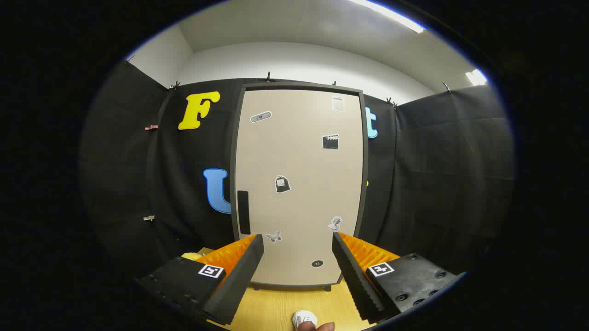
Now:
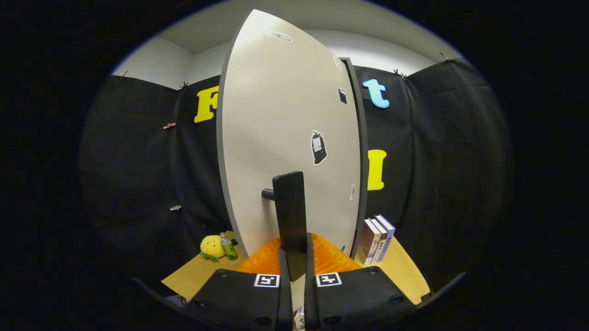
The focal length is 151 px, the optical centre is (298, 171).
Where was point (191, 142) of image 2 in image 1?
[171, 149]
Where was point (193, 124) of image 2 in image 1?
[176, 131]
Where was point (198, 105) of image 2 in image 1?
[185, 109]
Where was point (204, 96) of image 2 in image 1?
[194, 101]
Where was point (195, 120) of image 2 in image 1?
[179, 127]
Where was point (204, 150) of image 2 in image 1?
[182, 158]
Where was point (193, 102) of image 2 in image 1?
[181, 106]
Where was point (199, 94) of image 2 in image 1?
[188, 97]
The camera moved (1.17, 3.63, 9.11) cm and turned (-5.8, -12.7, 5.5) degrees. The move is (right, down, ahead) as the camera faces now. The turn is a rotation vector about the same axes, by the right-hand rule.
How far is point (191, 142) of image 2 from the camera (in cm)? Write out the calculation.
Match in image 1: (171, 149)
Lens distortion: too large to triangulate
Estimated depth ≈ 82.1 cm
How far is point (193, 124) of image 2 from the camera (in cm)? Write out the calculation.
Match in image 1: (176, 131)
Lens distortion: too large to triangulate
Estimated depth ≈ 80.5 cm
